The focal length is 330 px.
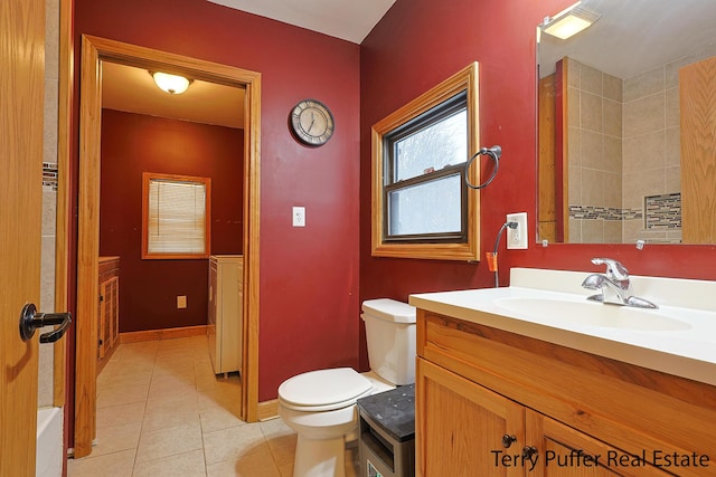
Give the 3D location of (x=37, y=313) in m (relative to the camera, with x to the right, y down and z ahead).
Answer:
(-0.65, 0.15, 0.67)

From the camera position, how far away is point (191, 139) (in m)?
3.87

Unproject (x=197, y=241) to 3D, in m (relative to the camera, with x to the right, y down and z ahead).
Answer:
(-1.88, 0.04, 3.89)

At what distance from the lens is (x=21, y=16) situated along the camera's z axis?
61cm

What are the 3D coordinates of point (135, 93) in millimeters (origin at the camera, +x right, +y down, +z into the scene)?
(-2111, -1383, 3166)

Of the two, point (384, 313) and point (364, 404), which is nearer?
point (364, 404)

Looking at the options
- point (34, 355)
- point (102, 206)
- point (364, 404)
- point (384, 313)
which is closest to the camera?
point (34, 355)

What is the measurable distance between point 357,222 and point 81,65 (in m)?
1.74

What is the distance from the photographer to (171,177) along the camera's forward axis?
12.3 feet

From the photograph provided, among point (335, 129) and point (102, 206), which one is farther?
point (102, 206)

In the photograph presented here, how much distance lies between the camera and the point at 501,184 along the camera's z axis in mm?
1317

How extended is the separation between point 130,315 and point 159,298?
12.1 inches

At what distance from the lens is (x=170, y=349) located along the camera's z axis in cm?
334

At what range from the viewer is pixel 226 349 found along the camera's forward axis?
263cm

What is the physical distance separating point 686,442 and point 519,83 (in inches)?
46.1

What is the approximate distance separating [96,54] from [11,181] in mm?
1626

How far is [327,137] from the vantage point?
2.24 meters

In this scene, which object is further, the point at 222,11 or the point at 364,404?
the point at 222,11

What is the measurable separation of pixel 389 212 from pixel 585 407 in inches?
63.2

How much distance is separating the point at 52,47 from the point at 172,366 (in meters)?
2.46

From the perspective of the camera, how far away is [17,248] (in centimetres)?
60

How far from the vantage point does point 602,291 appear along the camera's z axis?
945mm

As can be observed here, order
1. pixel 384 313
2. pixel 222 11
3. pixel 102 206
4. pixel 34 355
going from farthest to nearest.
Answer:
pixel 102 206 → pixel 222 11 → pixel 384 313 → pixel 34 355
